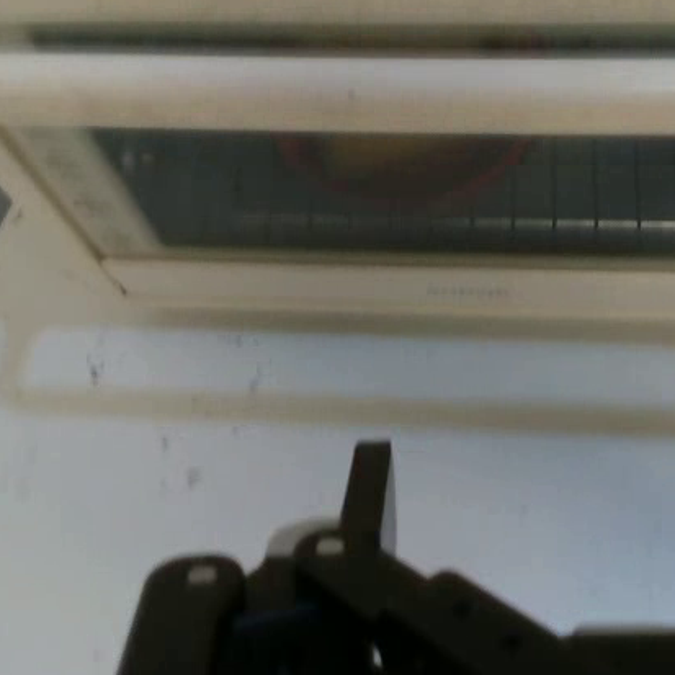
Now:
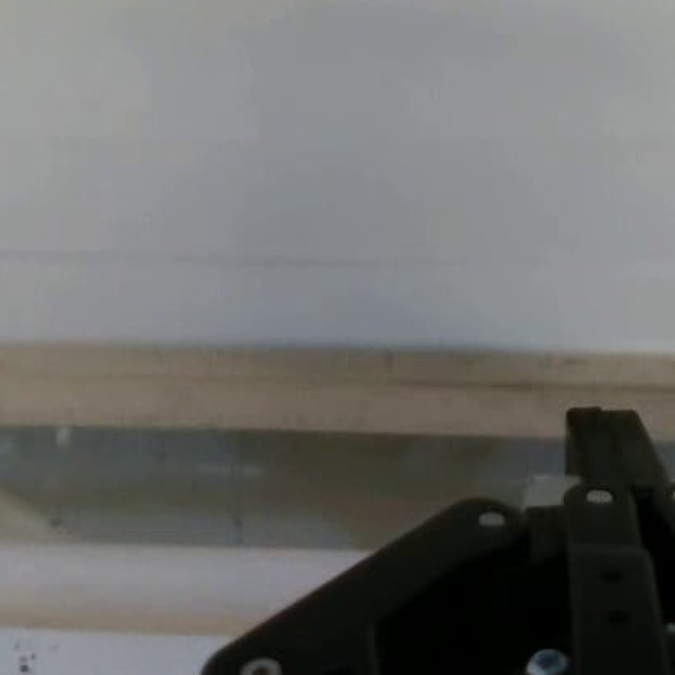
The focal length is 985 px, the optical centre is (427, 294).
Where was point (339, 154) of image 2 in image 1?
out of view
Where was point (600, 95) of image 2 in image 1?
out of view
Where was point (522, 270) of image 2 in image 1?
out of view
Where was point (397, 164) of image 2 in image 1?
out of view
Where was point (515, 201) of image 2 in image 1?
out of view
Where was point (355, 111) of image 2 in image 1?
out of view
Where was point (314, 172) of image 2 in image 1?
out of view
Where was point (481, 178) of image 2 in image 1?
out of view
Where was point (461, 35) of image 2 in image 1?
out of view
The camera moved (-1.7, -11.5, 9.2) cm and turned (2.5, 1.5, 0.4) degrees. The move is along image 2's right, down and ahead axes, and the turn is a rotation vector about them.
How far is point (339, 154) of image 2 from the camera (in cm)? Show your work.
Same point in image 1: out of view, so can't triangulate
Estimated depth ≈ 24.7 cm
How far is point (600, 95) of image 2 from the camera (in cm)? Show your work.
Same point in image 1: out of view, so can't triangulate
Estimated depth ≈ 25.1 cm
